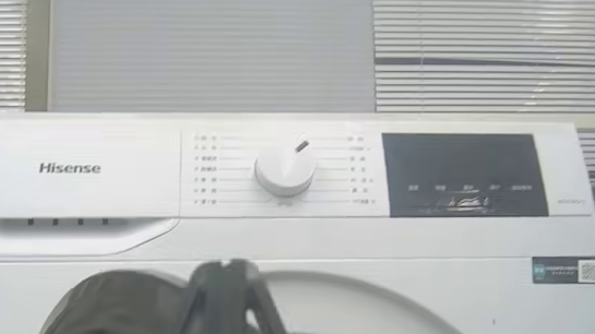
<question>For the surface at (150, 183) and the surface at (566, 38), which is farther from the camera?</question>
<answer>surface at (566, 38)</answer>
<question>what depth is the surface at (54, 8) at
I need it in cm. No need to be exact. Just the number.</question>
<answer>125</answer>
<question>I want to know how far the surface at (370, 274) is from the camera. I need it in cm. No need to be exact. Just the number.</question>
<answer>47</answer>
